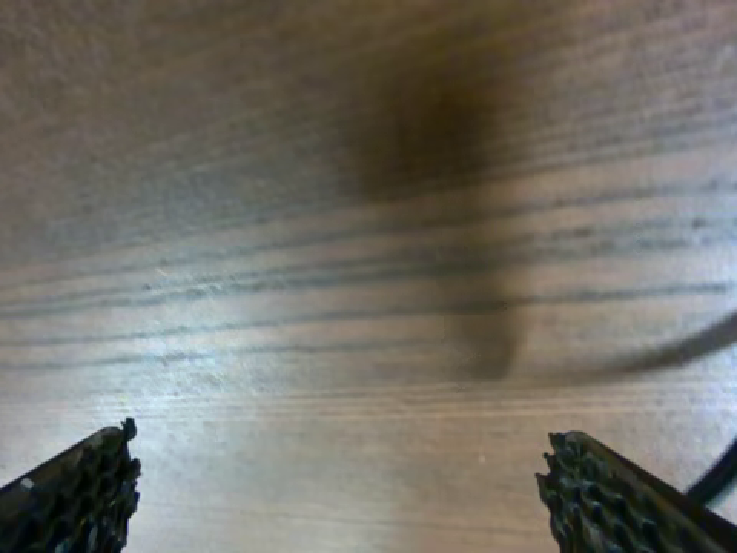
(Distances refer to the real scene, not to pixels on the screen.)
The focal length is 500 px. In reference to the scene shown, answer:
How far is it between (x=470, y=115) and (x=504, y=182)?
1.4 centimetres

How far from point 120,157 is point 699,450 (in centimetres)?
14.7

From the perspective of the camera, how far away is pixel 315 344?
0.127 meters

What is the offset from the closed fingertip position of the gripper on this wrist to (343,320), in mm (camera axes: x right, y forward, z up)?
(1, 26, 24)

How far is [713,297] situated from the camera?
0.096 metres

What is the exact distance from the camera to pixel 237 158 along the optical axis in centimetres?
10.6

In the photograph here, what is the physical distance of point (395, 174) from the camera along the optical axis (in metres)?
0.099

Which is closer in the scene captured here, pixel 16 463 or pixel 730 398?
pixel 730 398

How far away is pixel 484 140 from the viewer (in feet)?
0.302

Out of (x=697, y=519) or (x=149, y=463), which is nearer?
(x=697, y=519)

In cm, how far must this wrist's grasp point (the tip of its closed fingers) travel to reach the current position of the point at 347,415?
4.2

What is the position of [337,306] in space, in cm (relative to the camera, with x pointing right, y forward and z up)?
(-0.8, 11.9, -0.7)

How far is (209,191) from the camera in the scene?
4.41 inches

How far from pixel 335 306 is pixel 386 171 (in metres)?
0.036

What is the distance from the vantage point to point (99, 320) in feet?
0.474

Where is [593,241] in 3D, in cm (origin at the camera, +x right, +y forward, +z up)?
(4.2, 9.7, 0.7)

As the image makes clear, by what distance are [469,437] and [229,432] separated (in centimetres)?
7.5

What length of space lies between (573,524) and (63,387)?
0.164m

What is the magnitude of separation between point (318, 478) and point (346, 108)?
0.112 m

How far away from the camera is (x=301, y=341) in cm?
12.8

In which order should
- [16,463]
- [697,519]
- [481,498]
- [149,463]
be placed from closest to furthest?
1. [697,519]
2. [481,498]
3. [149,463]
4. [16,463]

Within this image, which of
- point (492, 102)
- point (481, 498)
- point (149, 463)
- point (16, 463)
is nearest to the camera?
point (492, 102)

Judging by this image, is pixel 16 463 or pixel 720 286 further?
pixel 16 463

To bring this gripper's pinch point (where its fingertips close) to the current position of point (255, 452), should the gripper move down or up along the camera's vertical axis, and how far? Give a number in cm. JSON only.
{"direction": "down", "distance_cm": 2.1}

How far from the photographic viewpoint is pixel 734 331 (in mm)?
98

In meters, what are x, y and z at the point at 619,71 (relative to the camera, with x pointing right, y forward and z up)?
(0.040, 0.082, 0.033)

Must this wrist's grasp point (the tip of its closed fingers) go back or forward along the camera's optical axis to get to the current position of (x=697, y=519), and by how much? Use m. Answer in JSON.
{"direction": "back", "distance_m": 0.029}
